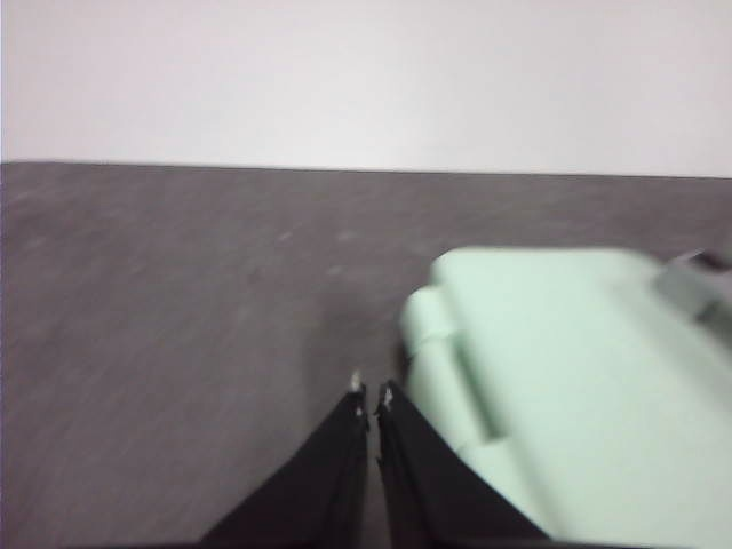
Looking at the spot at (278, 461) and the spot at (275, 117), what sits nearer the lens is the spot at (278, 461).
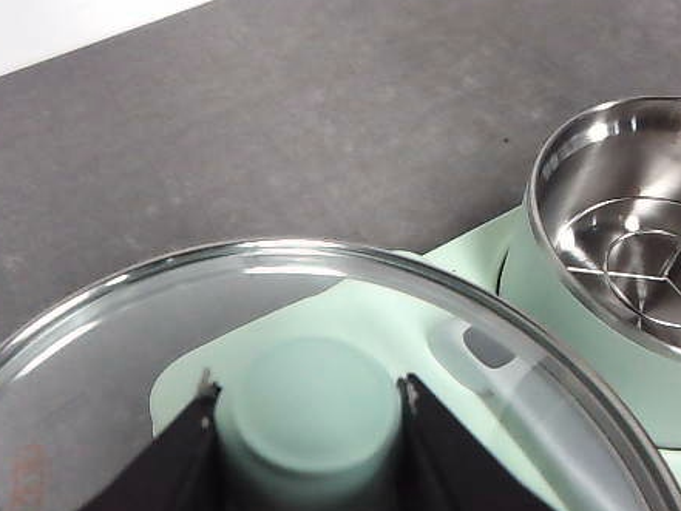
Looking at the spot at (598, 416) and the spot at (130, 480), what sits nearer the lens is the spot at (130, 480).
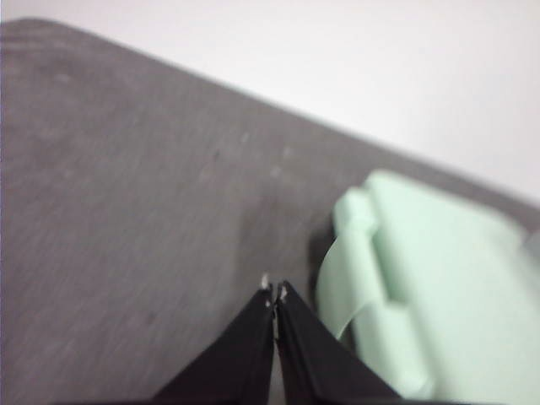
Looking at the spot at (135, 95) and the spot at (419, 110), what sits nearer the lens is the spot at (135, 95).
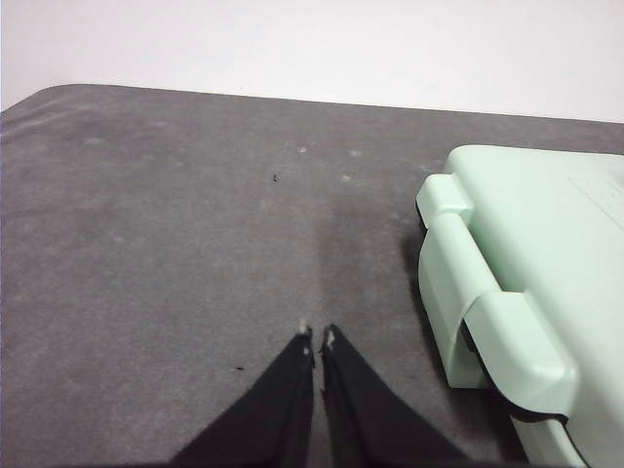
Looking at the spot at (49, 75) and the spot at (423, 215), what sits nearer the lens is the spot at (423, 215).
